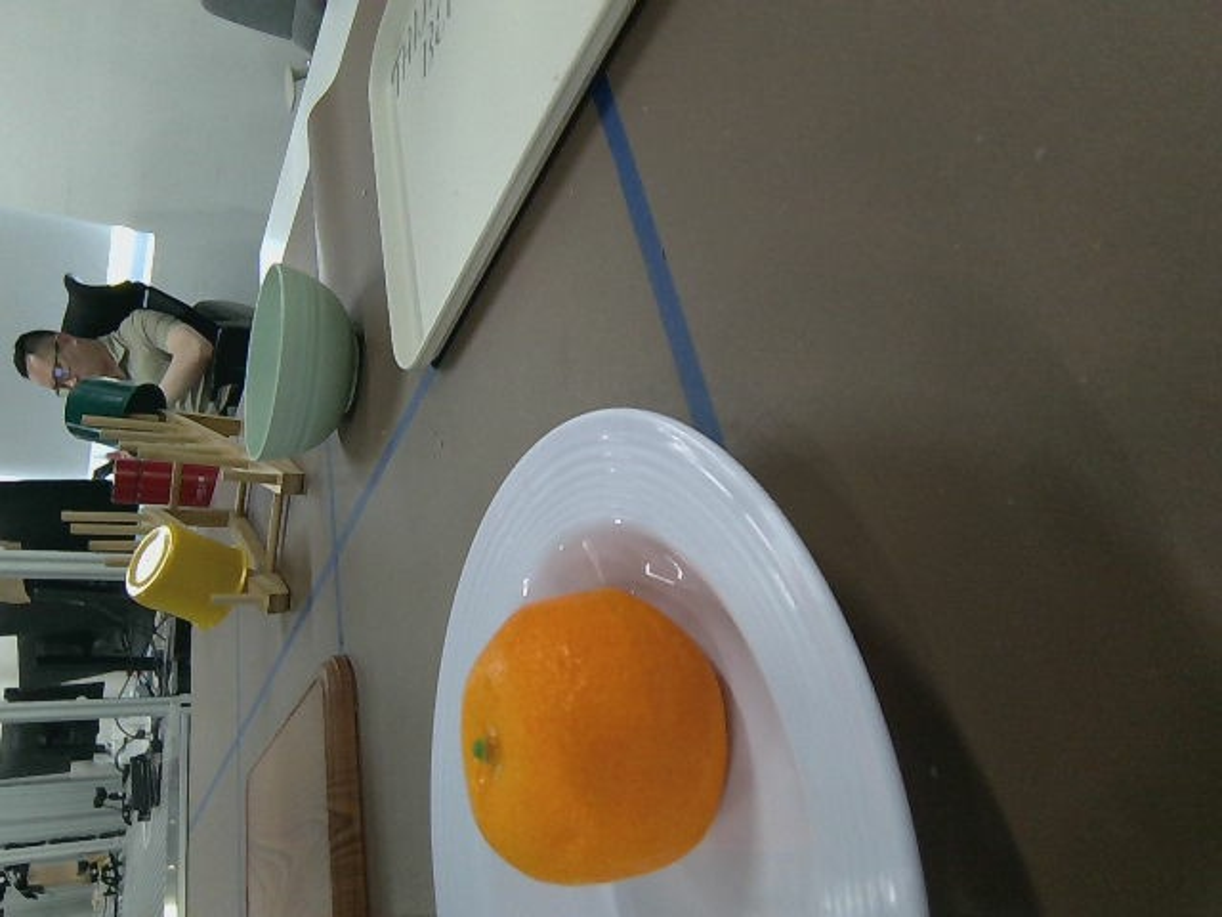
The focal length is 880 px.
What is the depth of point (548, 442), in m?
0.261
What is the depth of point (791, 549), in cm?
16.6
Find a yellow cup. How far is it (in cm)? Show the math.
Position in the image: (180, 568)
Edge pixels: (134, 554), (234, 593)
Span in the image = √((234 − 134)² + (593 − 554)²) = 107 px
Real span ≈ 8.6 cm
Distance = focal length × real span / span in the image = 880 × 8.6 / 107 = 70.7 cm
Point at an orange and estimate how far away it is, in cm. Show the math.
Position in the image: (596, 744)
Edge pixels: (580, 593), (609, 880)
Span in the image = √((609 − 580)² + (880 − 593)²) = 288 px
Real span ≈ 6.8 cm
Distance = focal length × real span / span in the image = 880 × 6.8 / 288 = 20.8 cm
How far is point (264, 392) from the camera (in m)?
0.652
